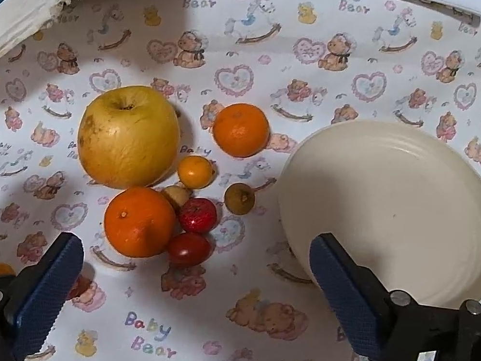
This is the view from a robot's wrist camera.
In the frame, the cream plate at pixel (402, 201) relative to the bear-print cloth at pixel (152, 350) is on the right.
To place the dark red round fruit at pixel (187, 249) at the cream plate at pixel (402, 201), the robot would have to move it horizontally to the right in the image.
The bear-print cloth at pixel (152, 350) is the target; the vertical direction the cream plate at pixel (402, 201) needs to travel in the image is down.
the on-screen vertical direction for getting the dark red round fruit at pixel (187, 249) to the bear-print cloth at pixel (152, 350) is down
